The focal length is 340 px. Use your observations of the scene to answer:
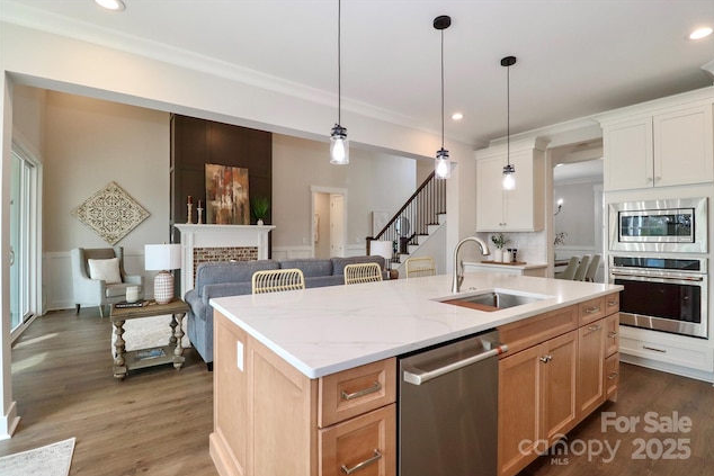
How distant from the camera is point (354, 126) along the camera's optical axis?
377 centimetres

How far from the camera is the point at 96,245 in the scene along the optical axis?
591 cm

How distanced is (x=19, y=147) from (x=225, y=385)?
464 centimetres

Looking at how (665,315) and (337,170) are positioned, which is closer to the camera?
(665,315)

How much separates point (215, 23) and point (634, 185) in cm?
404

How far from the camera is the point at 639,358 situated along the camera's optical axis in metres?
3.37

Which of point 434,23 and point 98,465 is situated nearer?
point 98,465

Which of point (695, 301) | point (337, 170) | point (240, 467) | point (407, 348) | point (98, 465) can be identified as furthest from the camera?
point (337, 170)

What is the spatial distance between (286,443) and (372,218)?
774cm

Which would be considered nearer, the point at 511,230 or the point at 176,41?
the point at 176,41

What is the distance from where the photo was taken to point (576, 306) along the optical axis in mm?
2059

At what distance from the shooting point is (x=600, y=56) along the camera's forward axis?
2.82 m

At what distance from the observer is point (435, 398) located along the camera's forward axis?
1258 mm

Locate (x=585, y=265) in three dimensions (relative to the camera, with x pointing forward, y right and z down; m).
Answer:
(6.32, 4.30, 0.51)

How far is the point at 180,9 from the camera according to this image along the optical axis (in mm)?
2226

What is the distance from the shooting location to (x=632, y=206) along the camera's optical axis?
11.1 feet

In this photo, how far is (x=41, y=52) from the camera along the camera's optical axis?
2.27m

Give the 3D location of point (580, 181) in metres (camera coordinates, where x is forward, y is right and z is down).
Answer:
(8.90, 5.93, -1.49)

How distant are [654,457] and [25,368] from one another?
16.6 ft

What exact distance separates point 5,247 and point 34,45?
4.46 feet

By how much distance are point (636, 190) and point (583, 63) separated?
1418 mm

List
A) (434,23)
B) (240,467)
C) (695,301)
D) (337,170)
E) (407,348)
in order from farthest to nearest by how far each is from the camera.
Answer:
1. (337,170)
2. (695,301)
3. (434,23)
4. (240,467)
5. (407,348)

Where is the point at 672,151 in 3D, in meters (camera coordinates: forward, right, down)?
(3.13, 2.94, -0.81)
